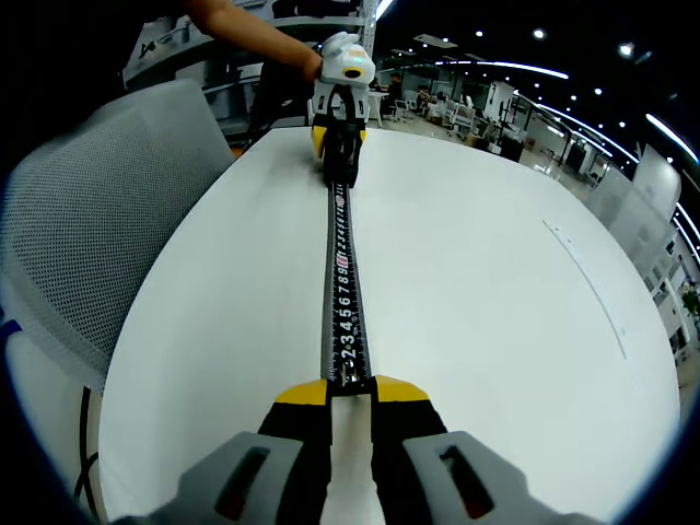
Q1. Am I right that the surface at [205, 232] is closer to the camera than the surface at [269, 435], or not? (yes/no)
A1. no

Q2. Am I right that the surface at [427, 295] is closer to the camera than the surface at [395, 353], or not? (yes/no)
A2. no

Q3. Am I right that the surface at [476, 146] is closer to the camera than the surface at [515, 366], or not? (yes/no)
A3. no

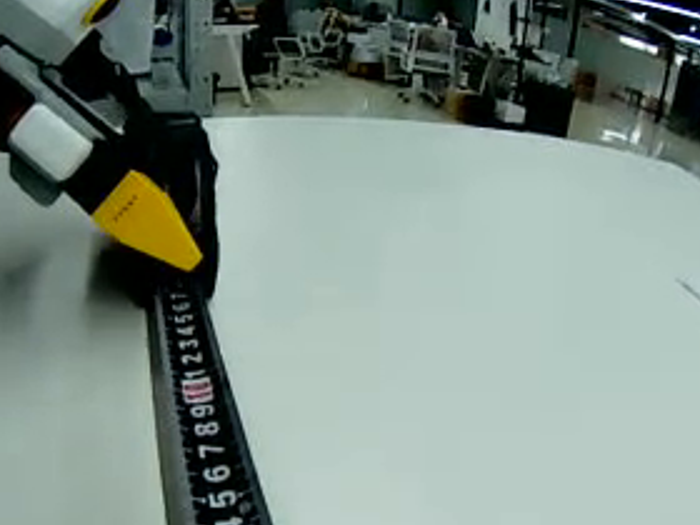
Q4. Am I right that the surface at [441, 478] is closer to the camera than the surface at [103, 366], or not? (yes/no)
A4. yes

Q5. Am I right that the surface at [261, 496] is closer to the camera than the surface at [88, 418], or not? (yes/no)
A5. yes

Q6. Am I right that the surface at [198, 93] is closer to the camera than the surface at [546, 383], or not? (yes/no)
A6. no

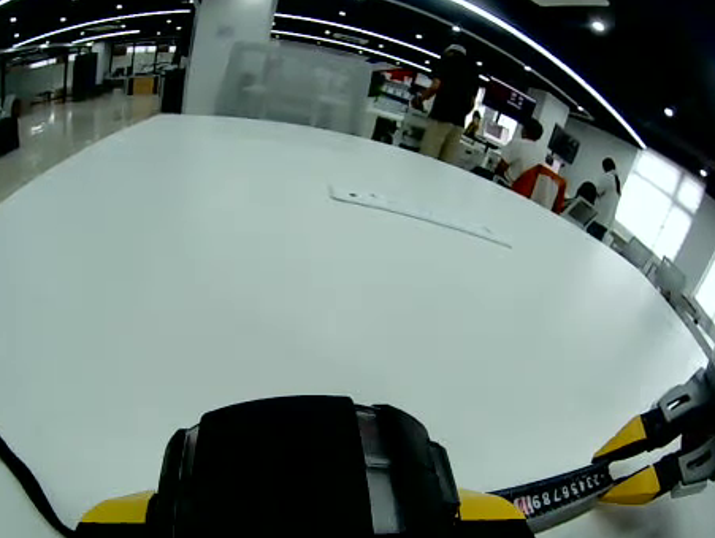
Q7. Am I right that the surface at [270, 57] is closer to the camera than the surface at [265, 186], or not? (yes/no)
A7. no

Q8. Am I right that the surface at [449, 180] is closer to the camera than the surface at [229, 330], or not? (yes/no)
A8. no

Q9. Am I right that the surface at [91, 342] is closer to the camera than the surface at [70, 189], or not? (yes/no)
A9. yes

